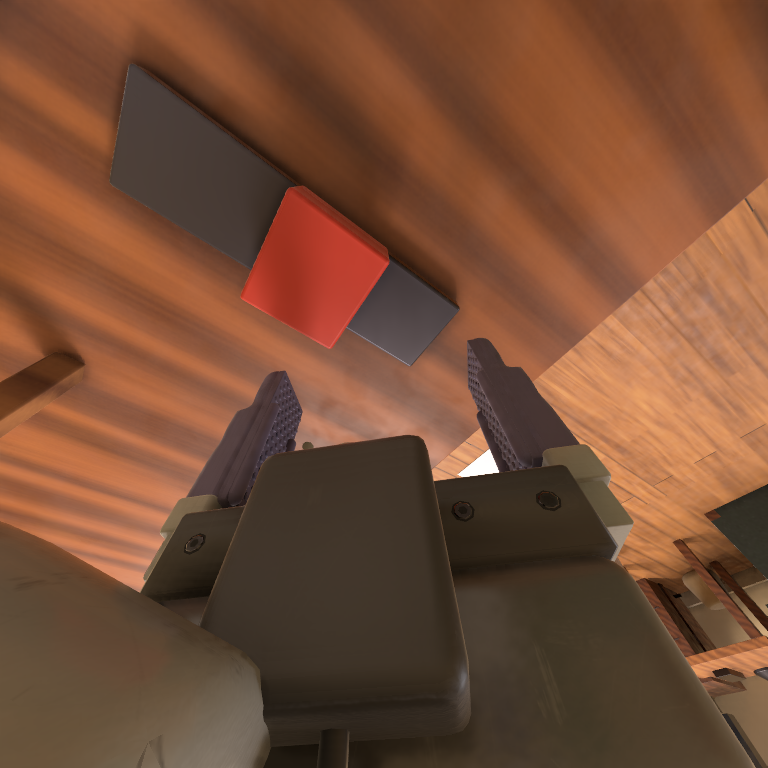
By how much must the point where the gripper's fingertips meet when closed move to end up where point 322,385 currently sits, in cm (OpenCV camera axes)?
(-4.3, 0.4, 6.6)

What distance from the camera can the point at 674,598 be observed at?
2397 millimetres

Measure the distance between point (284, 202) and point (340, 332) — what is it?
0.060 metres

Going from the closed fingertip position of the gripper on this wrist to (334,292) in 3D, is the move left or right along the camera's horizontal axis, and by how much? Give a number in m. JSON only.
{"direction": "left", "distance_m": 0.021}

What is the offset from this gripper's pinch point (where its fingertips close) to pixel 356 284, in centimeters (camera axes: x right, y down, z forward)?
(-1.0, -4.3, -1.6)

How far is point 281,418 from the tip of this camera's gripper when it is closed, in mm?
52

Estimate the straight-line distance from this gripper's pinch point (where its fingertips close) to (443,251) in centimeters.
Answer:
8.3

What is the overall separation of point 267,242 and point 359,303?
0.047 meters

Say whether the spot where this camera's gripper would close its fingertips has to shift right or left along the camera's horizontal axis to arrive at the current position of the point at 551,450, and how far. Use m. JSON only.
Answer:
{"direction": "right", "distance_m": 0.048}

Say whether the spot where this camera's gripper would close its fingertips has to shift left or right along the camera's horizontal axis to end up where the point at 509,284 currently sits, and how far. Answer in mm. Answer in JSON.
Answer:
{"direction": "right", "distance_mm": 79}

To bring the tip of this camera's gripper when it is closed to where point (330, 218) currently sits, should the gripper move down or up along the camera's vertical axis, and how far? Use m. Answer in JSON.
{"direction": "up", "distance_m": 0.066}

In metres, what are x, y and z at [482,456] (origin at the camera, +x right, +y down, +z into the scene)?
(0.489, 0.360, 1.511)

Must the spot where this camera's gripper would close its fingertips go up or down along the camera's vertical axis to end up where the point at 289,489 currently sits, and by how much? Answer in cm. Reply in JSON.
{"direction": "down", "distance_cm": 2.0}

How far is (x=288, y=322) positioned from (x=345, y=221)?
0.054 metres

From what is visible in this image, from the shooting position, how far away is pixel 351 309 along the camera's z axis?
14.8 cm

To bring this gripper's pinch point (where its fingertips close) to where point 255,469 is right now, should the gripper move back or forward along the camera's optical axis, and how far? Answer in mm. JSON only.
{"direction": "back", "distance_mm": 47}

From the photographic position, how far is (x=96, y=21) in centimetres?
12.2

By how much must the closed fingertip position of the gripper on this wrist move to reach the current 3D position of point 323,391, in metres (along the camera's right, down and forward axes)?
(-0.043, 0.009, 0.069)

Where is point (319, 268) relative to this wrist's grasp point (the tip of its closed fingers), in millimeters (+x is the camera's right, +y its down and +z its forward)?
(-27, -49, -21)

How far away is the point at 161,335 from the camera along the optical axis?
19.8cm
